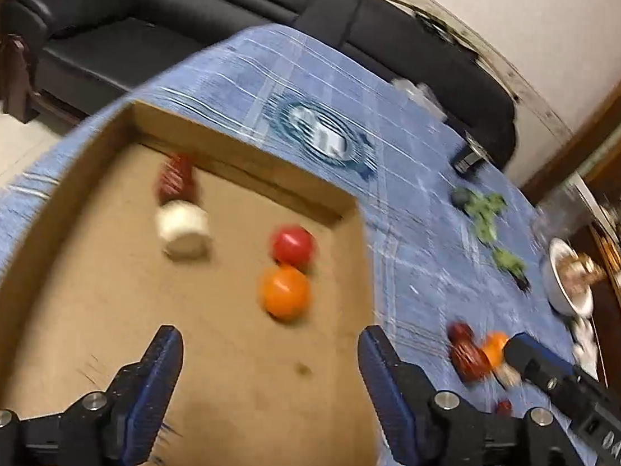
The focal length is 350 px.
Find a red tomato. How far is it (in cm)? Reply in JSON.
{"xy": [293, 245], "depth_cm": 23.5}
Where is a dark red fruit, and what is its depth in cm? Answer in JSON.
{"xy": [176, 178], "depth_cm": 21.6}
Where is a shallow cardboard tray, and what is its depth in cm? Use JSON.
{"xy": [94, 212], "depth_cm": 20.2}
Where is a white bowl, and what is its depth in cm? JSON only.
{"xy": [565, 279], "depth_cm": 43.7}
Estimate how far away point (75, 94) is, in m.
0.917
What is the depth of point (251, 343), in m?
0.204
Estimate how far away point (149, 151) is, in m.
0.251
